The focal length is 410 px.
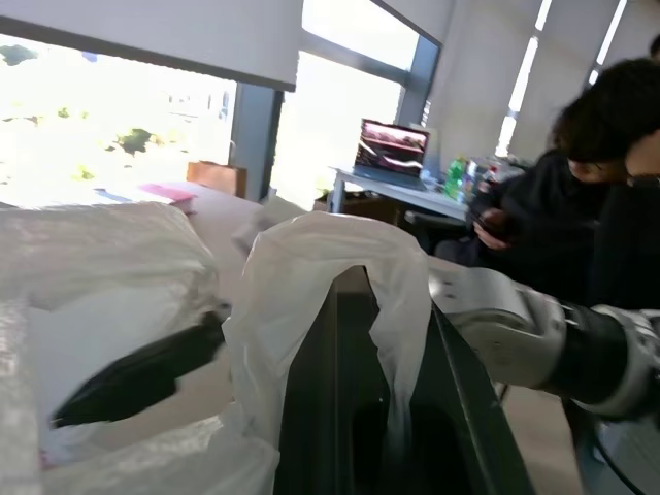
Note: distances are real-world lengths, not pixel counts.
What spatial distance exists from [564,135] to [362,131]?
85.0cm

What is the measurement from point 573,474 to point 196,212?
0.655 metres

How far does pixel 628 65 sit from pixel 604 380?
0.886 metres

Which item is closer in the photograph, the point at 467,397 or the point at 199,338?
the point at 467,397

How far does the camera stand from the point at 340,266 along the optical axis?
91 millimetres

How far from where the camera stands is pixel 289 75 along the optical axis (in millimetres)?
1114

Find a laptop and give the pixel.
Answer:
(392, 151)

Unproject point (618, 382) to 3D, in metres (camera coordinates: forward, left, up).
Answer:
(0.230, -0.165, -0.076)

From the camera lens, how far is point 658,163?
2.683ft

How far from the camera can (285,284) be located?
3.80 inches

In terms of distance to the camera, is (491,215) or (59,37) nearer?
(59,37)

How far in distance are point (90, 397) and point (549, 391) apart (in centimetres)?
23.9

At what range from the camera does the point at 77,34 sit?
654mm

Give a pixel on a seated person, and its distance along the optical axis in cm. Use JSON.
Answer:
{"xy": [579, 196], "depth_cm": 95.0}

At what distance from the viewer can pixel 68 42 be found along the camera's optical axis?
25.43 inches

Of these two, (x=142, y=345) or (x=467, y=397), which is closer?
(x=467, y=397)

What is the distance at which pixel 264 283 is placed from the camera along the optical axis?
99 mm

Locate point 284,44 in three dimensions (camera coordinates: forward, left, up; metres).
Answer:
(1.066, 0.121, 0.542)

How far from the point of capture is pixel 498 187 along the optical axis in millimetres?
1162
